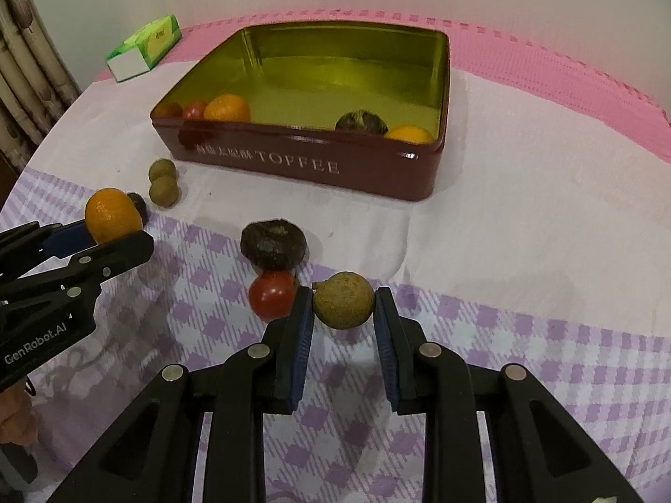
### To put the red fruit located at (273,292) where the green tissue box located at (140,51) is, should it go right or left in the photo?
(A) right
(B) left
(B) left

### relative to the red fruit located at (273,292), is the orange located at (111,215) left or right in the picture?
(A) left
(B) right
(A) left

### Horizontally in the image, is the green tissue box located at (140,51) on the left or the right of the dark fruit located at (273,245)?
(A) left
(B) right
(A) left

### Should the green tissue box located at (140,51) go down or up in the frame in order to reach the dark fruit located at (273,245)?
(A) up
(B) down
(B) down

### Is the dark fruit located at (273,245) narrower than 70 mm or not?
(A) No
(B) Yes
(B) Yes

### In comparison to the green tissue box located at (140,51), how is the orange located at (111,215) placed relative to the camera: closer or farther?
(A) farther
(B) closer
(B) closer

